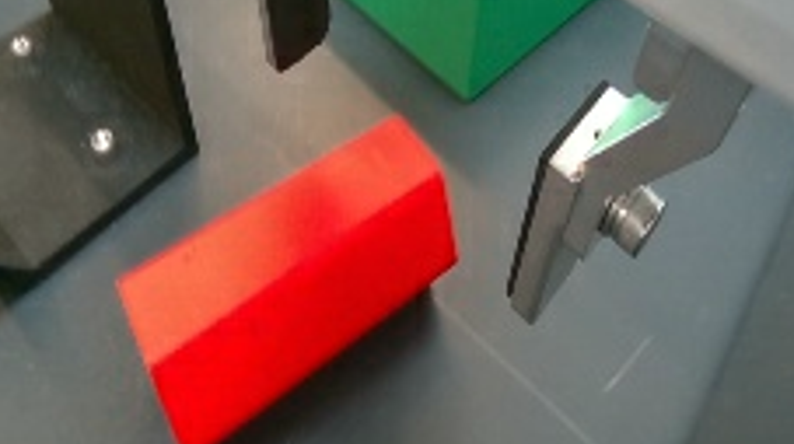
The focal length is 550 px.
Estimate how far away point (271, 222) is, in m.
0.168
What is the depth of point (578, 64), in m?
0.284
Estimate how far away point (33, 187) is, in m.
0.225
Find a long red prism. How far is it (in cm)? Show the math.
Location: (236, 316)
Endpoints: (151, 372), (446, 192)
Size in the image = √((446 − 151)² + (372 − 192)²) = 346 px
Actual size ≈ 9.9 cm
Depth = focal length × actual size / size in the image = 550 × 9.9 / 346 = 15.7 cm
